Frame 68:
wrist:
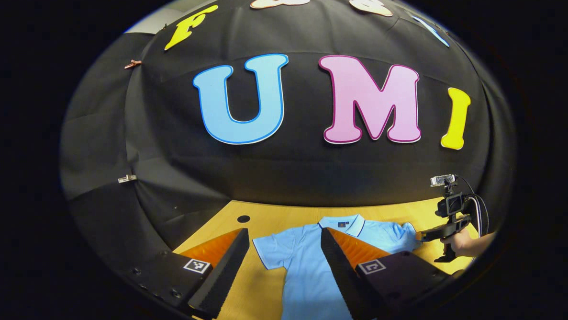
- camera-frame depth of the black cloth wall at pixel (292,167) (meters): 0.495
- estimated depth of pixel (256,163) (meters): 0.508
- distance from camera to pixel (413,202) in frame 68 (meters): 0.475
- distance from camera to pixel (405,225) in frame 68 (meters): 0.362
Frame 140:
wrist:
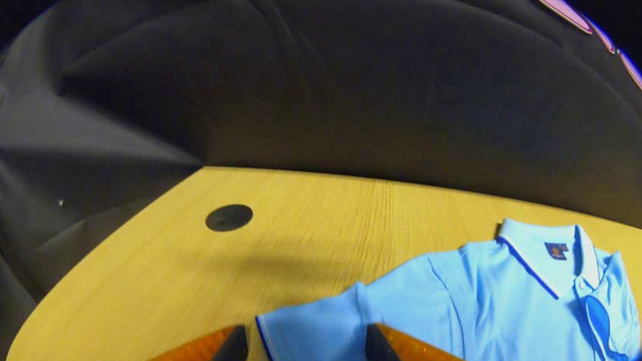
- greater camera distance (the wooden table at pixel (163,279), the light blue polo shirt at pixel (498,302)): wooden table
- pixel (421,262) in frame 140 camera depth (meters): 0.189
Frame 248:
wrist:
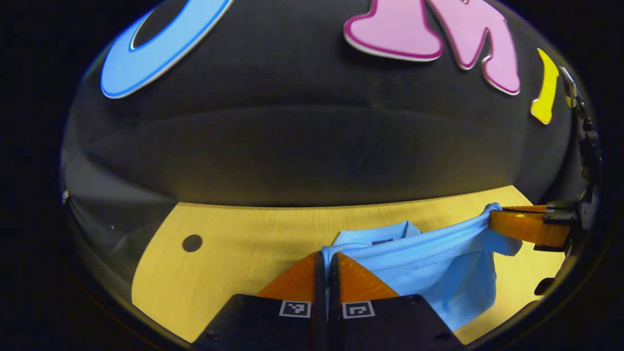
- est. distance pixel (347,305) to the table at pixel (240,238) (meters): 0.288
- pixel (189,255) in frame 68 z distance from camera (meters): 0.075
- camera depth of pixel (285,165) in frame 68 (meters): 0.494
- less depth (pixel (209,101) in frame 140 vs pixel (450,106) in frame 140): pixel (450,106) in frame 140
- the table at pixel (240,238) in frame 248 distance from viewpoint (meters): 0.300
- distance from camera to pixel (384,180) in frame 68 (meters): 0.458
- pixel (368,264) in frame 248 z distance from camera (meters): 0.144
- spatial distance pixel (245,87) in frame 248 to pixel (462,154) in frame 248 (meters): 0.330
